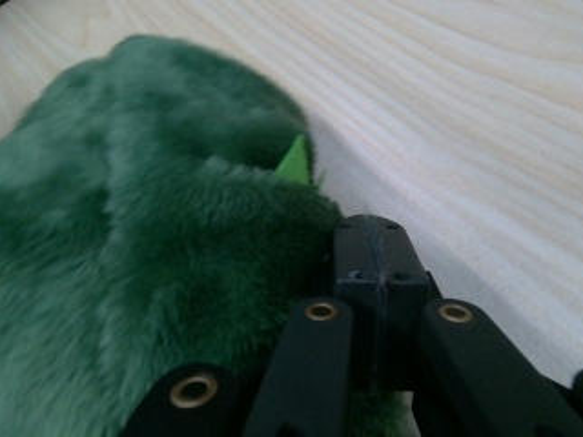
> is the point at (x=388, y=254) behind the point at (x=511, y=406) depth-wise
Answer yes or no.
yes
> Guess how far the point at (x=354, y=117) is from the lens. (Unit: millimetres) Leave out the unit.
153
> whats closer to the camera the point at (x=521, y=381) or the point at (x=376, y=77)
point at (x=521, y=381)
